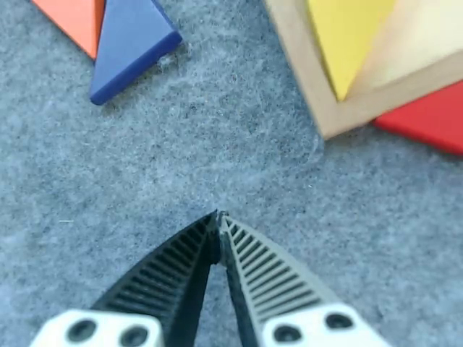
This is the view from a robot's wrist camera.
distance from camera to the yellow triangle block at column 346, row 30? 0.118 m
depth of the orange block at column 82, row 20 0.138 m
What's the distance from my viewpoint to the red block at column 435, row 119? 0.112 m
